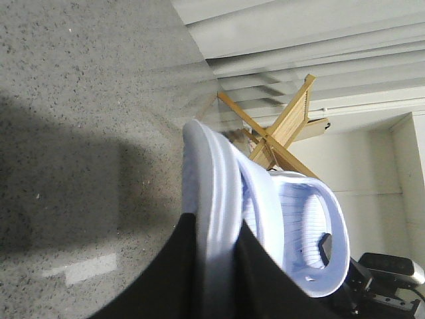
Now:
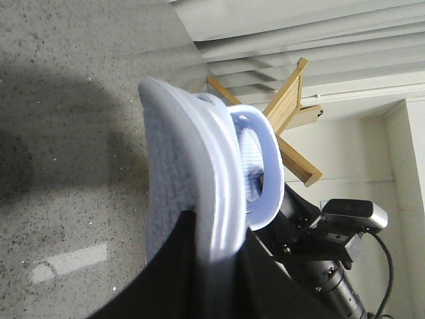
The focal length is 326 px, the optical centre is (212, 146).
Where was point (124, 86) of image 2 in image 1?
[146, 106]
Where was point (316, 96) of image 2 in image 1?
[323, 109]
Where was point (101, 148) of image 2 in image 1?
[127, 164]
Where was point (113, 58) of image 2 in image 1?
[138, 82]
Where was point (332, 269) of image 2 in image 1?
moved
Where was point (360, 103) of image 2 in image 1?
[367, 116]
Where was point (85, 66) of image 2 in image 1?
[115, 92]
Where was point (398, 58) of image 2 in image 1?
[403, 74]
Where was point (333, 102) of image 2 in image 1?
[339, 115]
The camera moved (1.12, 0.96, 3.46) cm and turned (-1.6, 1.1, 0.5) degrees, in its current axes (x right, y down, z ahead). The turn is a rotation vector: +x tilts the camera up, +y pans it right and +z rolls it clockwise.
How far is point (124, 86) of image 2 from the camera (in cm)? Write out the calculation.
Same point in image 1: (146, 106)
Lens distortion: small
Without the rotation = (146, 106) rotated by (1.6, -1.1, -0.5) degrees = (139, 97)
Disparity in x = 139 − 124 = 15 px
Pixels from centre = 139 − 212 = -73 px
Depth = (focal length × move right − pixels from centre × move ahead) ÷ disparity = (326 × 1.12 − (-73) × 3.46) ÷ 15 = (365.12 − (-252.58)) ÷ 15 = 617.7 ÷ 15 = 41.2 cm
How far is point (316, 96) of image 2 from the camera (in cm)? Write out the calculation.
Same point in image 1: (323, 109)
Lens distortion: small
Without the rotation = (323, 109) rotated by (1.6, -1.1, -0.5) degrees = (316, 99)
Disparity in y = 99 − 96 = 3 px, too small to triangulate
Depth ≈ 142.1 cm
